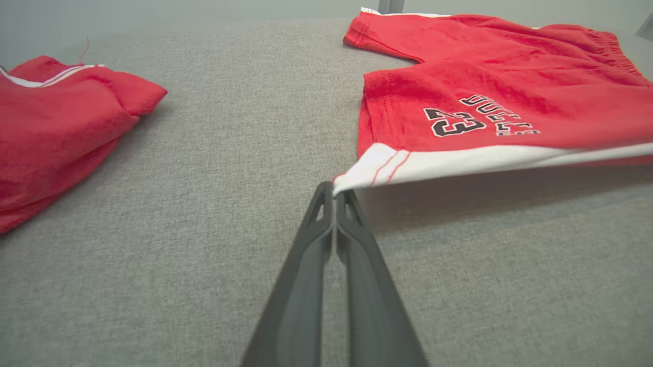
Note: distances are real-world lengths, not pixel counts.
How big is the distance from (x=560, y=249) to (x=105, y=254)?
0.833 ft

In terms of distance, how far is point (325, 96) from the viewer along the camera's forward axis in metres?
0.211

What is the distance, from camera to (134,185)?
0.152 metres

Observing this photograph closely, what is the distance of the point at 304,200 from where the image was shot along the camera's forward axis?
0.150 m

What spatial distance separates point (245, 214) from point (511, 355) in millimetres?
153

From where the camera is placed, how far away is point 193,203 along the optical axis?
14.6 cm

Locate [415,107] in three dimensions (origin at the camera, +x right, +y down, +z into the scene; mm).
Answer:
(68, -53, 191)

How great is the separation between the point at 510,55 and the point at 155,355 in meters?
0.357

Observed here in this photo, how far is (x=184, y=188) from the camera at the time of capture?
0.152 metres

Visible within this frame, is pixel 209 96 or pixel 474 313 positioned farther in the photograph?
pixel 209 96

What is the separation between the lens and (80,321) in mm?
109

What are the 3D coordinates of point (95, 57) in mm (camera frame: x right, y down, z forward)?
(-266, -137, 273)

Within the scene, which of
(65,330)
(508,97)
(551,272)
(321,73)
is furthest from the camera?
(321,73)

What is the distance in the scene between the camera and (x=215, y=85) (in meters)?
0.219

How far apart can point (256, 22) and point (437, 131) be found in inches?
11.66

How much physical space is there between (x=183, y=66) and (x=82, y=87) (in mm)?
100

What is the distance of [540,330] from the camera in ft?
0.394

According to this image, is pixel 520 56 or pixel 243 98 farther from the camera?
pixel 520 56

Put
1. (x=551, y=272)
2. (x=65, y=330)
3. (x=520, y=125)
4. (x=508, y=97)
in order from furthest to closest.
(x=508, y=97), (x=520, y=125), (x=551, y=272), (x=65, y=330)

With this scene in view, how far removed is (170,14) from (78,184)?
0.599 m

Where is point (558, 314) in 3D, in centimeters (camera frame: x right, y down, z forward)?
(12.1, 7.3, 12.4)

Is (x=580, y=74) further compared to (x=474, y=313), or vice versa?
(x=580, y=74)

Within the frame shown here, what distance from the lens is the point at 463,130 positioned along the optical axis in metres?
0.166
